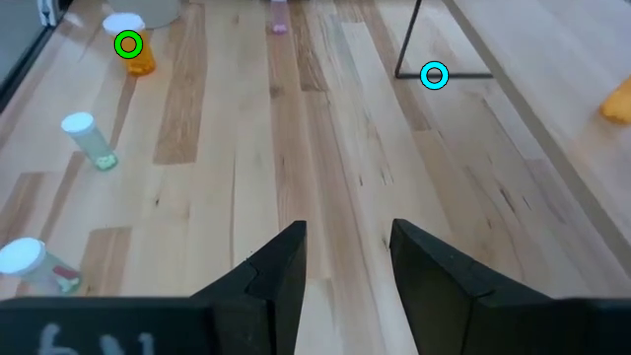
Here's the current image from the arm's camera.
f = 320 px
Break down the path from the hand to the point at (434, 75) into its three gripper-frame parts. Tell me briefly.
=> Go 16.3 cm right, 3.4 cm up and 41.5 cm forward.
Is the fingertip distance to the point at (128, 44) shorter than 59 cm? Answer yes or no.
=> Yes
